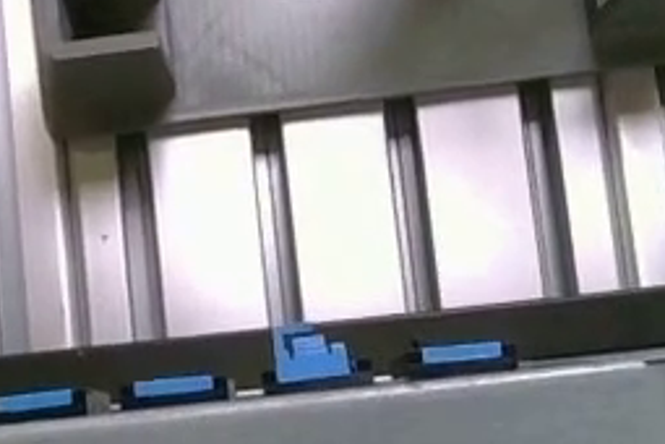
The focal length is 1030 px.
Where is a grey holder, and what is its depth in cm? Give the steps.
Location: (108, 79)
Edge pixels: (39, 44), (164, 37)
Apparent size = sqrt((164 - 39)**2 + (44 - 37)**2) = 125 px
Physical size ~ 3.2 cm
Distance from the camera = focal length * physical size / apparent size = 1030 * 3.2 / 125 = 26.4 cm
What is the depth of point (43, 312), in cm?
29.5
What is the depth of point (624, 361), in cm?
12.2
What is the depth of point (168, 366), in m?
0.279
